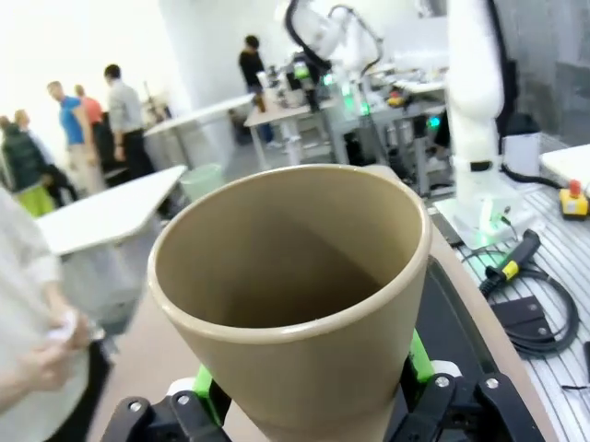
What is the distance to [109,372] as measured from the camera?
644mm

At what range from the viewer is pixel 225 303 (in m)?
0.127

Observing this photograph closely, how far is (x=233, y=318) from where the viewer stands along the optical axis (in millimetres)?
133

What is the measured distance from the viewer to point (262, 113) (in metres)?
2.161

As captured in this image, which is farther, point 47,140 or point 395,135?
point 47,140

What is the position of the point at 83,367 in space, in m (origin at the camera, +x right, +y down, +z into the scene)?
(-0.431, 0.288, 0.545)

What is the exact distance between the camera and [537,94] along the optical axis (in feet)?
9.396

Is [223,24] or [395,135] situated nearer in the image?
[395,135]

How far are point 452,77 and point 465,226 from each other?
0.367 metres

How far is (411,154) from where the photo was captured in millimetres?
2421

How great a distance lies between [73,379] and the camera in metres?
0.496

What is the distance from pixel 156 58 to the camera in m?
3.471

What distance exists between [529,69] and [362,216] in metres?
4.190

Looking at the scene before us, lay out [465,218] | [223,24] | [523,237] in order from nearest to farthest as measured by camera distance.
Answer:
[523,237] → [465,218] → [223,24]

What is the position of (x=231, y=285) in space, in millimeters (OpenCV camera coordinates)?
(-25, 23, 128)

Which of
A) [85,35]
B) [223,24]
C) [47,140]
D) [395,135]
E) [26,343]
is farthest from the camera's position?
[223,24]

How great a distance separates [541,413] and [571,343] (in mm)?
287

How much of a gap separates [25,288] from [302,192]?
0.636 metres

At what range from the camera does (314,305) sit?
0.152 meters

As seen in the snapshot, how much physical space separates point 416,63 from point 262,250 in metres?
2.365

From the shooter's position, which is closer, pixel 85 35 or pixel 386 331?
pixel 386 331

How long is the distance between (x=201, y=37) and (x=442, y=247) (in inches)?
201.26

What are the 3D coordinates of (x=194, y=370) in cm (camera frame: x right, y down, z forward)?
(-14.6, 21.0, 44.4)
